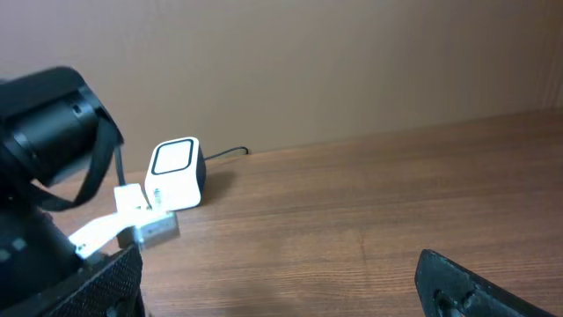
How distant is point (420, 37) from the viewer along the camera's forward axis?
0.521 metres

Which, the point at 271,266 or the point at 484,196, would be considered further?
the point at 484,196

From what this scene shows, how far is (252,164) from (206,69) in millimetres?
212

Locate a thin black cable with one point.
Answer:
(223,152)

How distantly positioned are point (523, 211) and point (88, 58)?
0.760 metres

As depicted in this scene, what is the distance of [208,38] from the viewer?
53.8cm

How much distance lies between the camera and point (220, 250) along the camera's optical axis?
0.379m

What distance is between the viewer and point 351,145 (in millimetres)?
588

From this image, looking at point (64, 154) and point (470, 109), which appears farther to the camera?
point (470, 109)

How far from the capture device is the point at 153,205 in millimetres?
476

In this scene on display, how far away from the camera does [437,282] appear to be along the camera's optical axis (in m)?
0.083

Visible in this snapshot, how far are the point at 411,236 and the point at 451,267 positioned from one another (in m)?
0.290

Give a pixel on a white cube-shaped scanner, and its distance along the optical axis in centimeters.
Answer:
(174,173), 47.3 centimeters

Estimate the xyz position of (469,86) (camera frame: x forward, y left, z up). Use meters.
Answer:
(0.559, -0.376, 0.140)

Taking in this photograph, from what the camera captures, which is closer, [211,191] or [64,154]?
[64,154]

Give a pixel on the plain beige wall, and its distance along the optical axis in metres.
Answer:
(334, 62), 0.549 metres

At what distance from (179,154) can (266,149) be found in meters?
0.202

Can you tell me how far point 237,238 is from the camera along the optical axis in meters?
0.395

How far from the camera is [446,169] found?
0.449 metres

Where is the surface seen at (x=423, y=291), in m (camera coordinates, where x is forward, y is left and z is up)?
(0.091, -0.046, -0.043)
